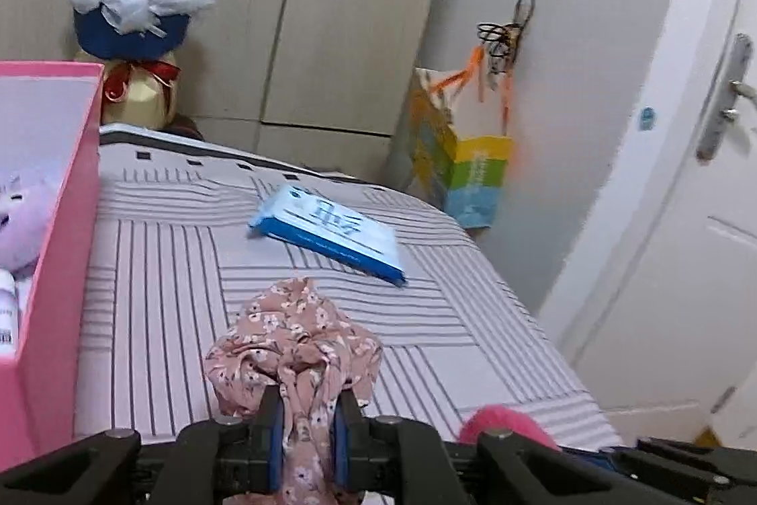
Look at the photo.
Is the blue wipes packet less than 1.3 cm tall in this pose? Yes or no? No.
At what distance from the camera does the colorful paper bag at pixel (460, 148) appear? 75.1 cm.
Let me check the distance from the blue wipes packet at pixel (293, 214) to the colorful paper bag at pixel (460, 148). 47.4 cm.
